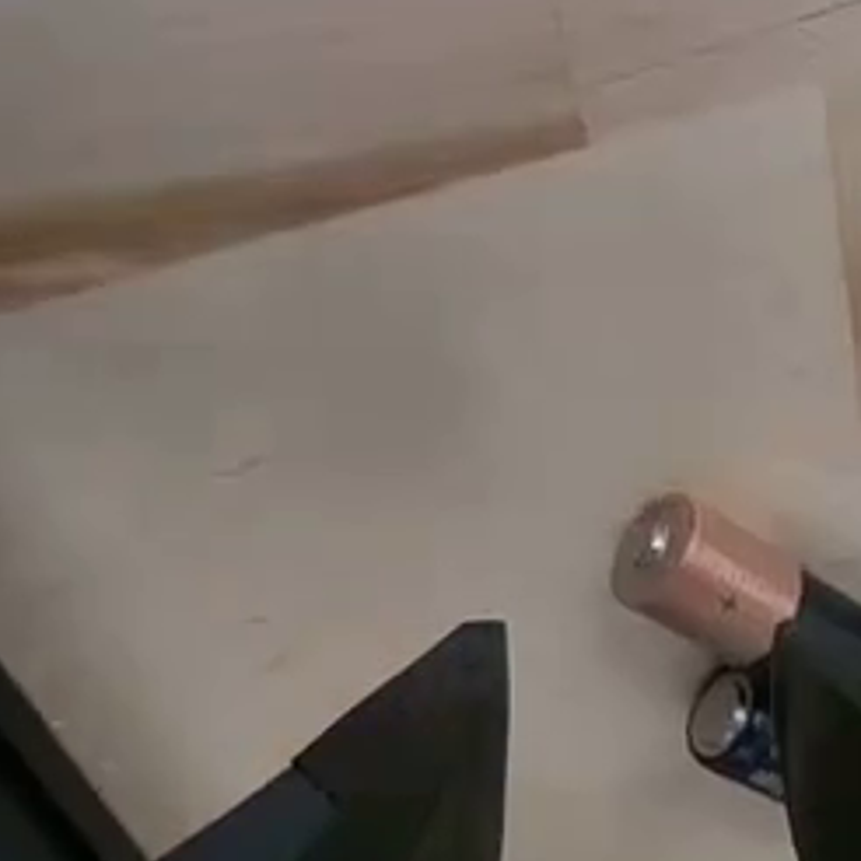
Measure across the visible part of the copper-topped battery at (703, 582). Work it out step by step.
Physical span ≈ 1.4 cm
Edges: (677, 630), (735, 526)
Apparent span = √((735 - 677)² + (630 - 526)²) = 119 px
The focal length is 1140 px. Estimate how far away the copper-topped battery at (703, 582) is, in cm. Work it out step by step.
Distance from the camera = focal length · physical span / apparent span = 1140 · 1.4 / 119 = 13.4 cm
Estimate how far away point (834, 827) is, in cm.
8.9
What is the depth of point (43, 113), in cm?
10.2
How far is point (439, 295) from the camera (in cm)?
11.5
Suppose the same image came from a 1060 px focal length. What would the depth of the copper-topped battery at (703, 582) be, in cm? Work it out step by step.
Distance from the camera = focal length · physical span / apparent span = 1060 · 1.4 / 119 = 12.5 cm
